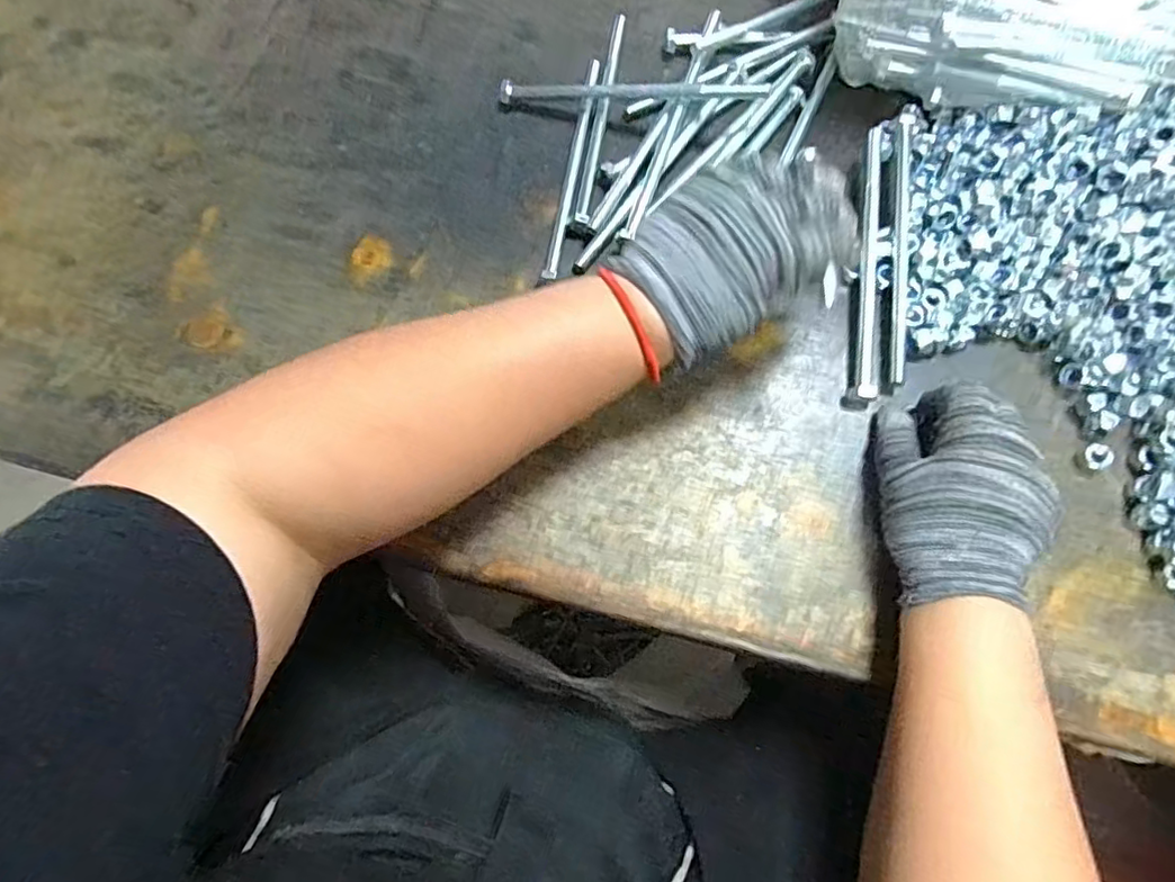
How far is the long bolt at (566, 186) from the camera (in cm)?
46.4
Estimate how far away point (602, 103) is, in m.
0.467
